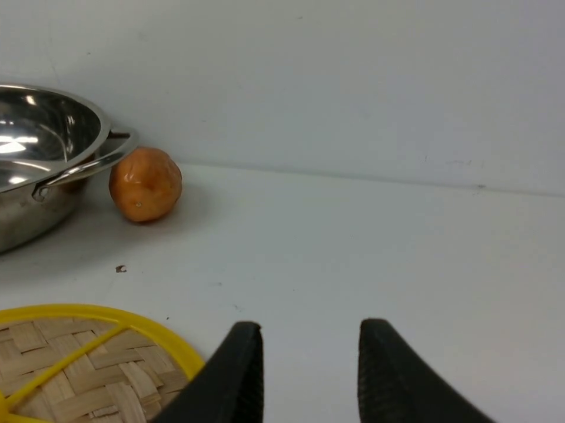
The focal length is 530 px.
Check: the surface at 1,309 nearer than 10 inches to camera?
No.
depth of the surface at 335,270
44.6 centimeters.
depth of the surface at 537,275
45.3 centimeters.
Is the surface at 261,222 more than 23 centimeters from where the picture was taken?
Yes.
